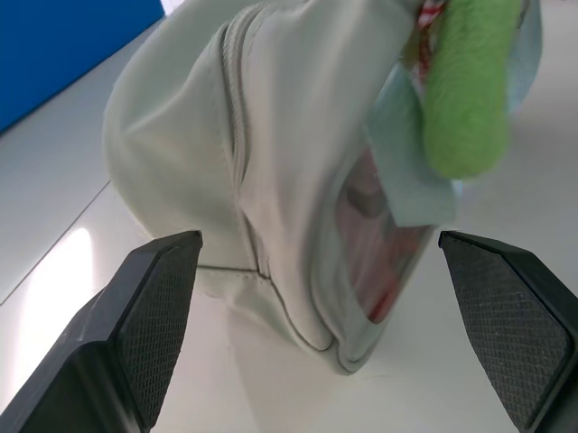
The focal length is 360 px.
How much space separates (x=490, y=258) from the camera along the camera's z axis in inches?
3.14

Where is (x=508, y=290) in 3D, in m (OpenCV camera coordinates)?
(0.046, 0.015, 0.073)

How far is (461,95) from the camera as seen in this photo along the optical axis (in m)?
0.10

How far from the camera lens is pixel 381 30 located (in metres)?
0.08

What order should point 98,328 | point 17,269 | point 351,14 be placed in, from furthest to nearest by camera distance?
point 17,269 > point 351,14 > point 98,328

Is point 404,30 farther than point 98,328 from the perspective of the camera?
Yes

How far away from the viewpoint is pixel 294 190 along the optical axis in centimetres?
9.3

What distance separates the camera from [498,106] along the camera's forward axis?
9.7 centimetres

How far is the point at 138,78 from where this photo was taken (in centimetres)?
12.6

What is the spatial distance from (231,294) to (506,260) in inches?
4.48

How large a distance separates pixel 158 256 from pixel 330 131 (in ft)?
0.16

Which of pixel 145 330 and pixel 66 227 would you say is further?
pixel 66 227

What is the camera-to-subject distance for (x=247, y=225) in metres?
0.12

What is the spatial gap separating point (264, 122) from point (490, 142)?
6.3 centimetres

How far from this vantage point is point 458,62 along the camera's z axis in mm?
96

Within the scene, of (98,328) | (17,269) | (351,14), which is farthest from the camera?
(17,269)

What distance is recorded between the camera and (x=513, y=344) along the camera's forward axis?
0.233 ft

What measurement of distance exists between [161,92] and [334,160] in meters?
0.07

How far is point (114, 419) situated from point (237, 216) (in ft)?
0.24

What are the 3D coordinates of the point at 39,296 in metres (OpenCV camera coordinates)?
(-0.178, 0.057, 0.251)

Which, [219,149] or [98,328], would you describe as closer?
[98,328]

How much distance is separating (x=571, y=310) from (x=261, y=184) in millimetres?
73

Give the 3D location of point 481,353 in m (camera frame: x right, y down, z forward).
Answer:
(0.045, 0.032, 0.082)
